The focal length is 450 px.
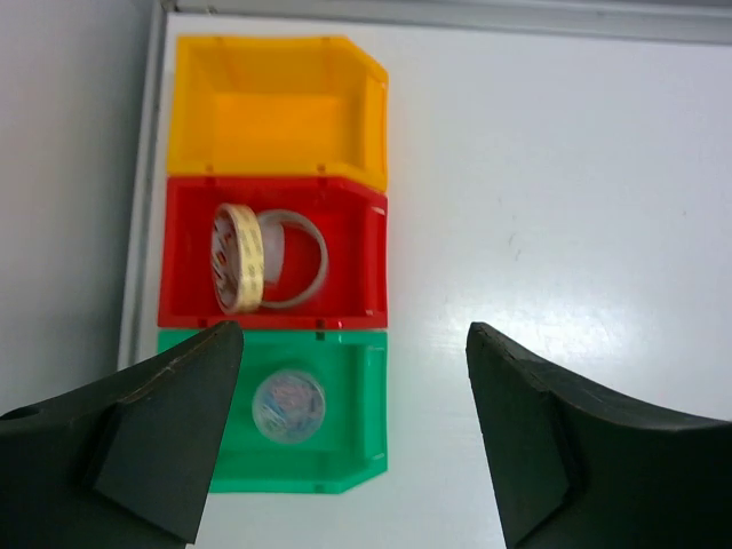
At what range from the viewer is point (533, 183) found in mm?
438

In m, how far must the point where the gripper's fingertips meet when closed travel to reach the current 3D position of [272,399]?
0.24

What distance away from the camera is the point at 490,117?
0.44 metres

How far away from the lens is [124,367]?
0.42m

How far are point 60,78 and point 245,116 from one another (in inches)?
6.36

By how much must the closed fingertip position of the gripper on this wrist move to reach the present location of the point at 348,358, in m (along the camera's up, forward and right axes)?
(-0.055, 0.262, -0.013)

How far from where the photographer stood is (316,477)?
332mm

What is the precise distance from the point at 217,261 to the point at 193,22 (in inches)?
10.09

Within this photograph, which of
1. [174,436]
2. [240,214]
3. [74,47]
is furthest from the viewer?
[74,47]

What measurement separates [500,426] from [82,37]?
0.51 m

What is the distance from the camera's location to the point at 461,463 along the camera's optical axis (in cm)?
41.1

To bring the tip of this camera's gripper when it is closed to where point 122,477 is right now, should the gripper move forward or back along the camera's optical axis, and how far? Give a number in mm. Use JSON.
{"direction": "back", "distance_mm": 69}

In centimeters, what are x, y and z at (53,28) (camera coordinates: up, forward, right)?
(21.9, 38.4, -27.5)

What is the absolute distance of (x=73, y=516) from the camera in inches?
2.70

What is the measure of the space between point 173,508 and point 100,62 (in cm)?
49.5

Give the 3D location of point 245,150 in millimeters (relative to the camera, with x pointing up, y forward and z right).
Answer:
(126, 430, -120)

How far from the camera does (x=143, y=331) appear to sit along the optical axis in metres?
0.41

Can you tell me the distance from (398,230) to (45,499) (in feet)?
1.26

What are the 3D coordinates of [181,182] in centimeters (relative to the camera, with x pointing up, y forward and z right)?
(7.6, 34.4, -14.5)

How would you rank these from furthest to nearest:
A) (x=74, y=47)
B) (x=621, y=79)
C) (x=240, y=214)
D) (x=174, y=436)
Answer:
(x=621, y=79), (x=74, y=47), (x=240, y=214), (x=174, y=436)

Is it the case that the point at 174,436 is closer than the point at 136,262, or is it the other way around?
the point at 174,436

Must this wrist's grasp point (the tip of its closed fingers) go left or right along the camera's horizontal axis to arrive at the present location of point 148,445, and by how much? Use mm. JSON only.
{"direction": "left", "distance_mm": 38}

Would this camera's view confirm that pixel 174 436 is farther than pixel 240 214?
No

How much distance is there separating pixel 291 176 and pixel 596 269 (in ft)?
0.99

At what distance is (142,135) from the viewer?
1.511ft

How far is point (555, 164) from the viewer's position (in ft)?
1.44
